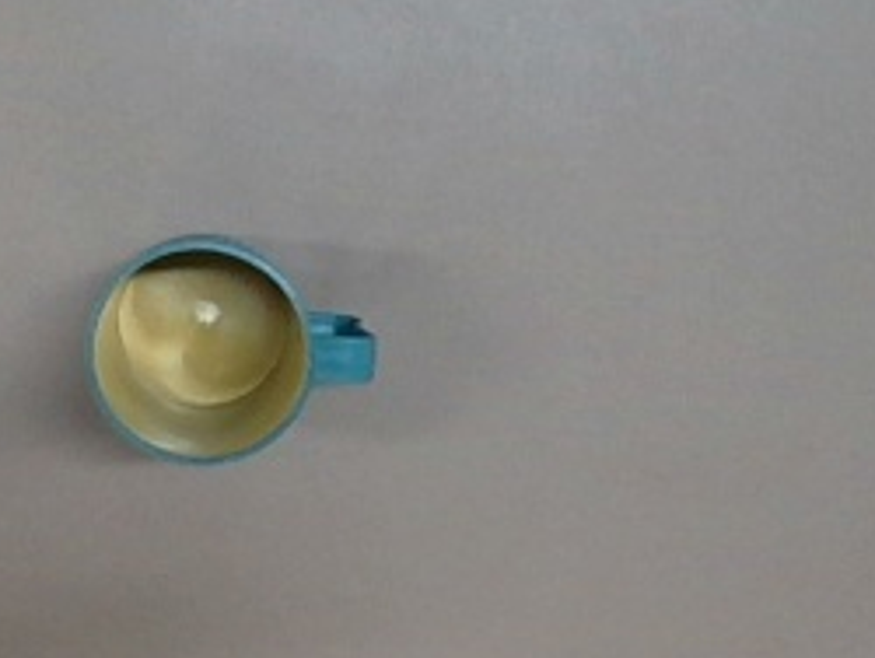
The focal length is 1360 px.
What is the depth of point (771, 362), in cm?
60.0
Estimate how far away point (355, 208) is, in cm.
57.1
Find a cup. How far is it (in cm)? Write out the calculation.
Pixel: (208, 355)
Edge pixels: (157, 456), (278, 275)
Size in pixels = sqrt((278 - 157)**2 + (456 - 275)**2) = 218 px
Real size ~ 8.9 cm
Distance from the camera = focal length * real size / size in pixels = 1360 * 8.9 / 218 = 55.5 cm
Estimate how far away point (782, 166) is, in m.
0.579
